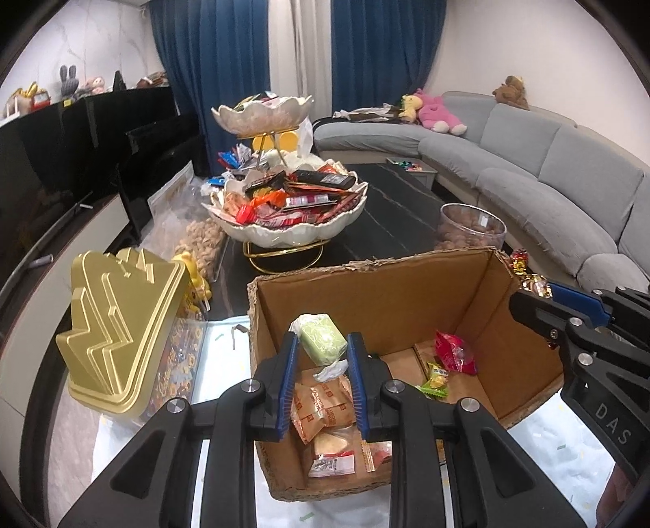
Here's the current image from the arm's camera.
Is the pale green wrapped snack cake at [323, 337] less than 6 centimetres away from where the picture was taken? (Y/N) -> N.
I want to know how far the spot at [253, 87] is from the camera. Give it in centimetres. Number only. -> 173.5
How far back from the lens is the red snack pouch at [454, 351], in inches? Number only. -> 8.9
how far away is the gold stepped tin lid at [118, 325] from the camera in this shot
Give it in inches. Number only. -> 6.7
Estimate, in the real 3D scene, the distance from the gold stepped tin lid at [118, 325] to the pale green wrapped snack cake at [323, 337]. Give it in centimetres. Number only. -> 19.7
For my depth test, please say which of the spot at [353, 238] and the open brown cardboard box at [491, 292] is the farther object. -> spot at [353, 238]
